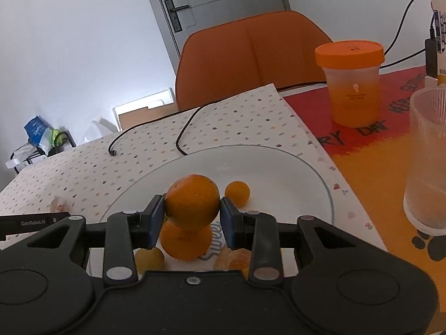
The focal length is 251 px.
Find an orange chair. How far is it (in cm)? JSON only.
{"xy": [250, 54], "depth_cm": 67.3}
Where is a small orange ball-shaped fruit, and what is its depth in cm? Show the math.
Position in the image: (238, 193)
Edge pixels: (228, 183), (248, 201)
Size in pixels = √((248 − 228)² + (201 − 183)²) = 27 px
True size ≈ 2.5 cm
Depth = focal length × true size / size in pixels = 251 × 2.5 / 27 = 23.2 cm
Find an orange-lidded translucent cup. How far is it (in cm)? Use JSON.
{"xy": [351, 84], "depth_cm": 26.6}
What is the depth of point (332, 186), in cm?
21.2
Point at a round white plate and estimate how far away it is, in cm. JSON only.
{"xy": [304, 178], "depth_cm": 19.8}
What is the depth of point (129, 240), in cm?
7.4
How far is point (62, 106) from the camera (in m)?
1.78
